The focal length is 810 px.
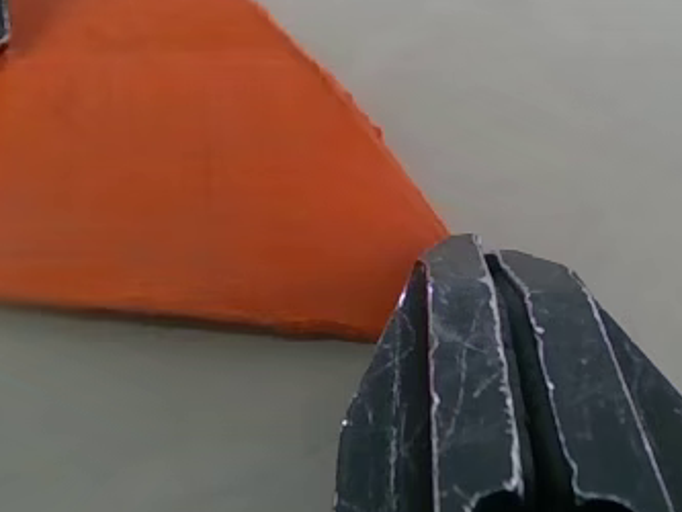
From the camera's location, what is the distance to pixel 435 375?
0.220 feet

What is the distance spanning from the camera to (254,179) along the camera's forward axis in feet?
0.37

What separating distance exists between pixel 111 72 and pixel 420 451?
0.09 metres

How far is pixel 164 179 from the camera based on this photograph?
0.11m

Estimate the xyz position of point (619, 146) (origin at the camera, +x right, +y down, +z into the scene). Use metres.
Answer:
(0.046, -0.018, 0.127)

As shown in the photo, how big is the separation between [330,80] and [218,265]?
39 millimetres

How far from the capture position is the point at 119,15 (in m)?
0.13

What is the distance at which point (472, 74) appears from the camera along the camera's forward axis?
13.4 centimetres

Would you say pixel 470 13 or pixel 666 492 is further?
pixel 470 13

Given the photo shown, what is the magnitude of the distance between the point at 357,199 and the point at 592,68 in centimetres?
5.6

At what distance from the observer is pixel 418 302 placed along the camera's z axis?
0.254 feet

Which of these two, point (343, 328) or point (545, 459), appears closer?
point (545, 459)

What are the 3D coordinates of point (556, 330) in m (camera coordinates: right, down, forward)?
(0.019, 0.007, 0.070)

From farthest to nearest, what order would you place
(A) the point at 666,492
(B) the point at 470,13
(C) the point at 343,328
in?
(B) the point at 470,13, (C) the point at 343,328, (A) the point at 666,492

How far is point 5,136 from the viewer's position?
0.12 meters

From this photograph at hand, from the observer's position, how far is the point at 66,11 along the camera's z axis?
13.2 centimetres

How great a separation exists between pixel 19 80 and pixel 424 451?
3.63 inches

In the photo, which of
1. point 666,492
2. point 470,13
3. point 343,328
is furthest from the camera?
point 470,13

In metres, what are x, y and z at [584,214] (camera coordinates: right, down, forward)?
(0.037, -0.006, 0.120)

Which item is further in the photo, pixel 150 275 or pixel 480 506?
pixel 150 275

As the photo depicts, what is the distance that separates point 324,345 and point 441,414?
43 millimetres

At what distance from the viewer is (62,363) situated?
0.10m
